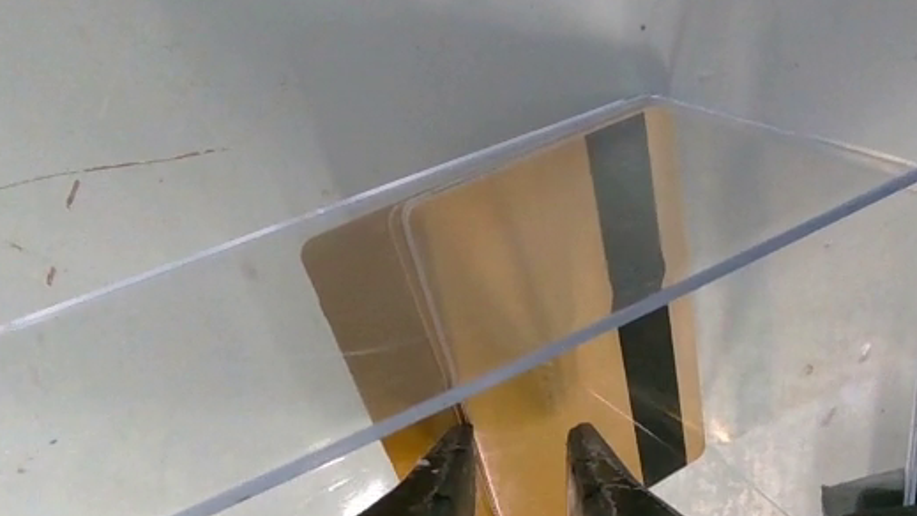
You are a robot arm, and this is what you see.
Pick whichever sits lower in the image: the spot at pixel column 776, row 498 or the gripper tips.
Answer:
The spot at pixel column 776, row 498.
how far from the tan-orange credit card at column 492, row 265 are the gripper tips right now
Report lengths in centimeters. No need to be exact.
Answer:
3 cm.
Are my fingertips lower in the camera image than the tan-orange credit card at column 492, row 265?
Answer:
Yes.
